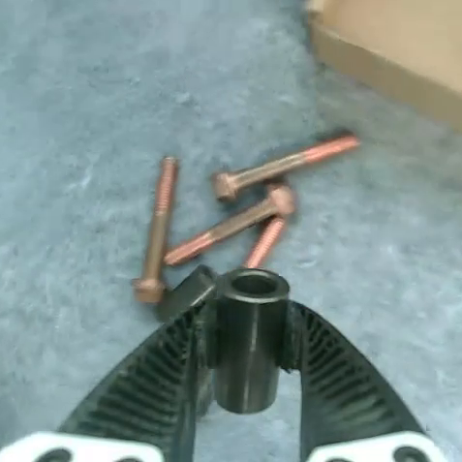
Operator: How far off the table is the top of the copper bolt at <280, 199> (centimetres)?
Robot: 1.6 centimetres.
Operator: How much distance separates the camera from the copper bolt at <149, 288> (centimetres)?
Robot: 22.2 centimetres.
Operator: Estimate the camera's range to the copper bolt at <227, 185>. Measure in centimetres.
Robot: 21.3 centimetres.
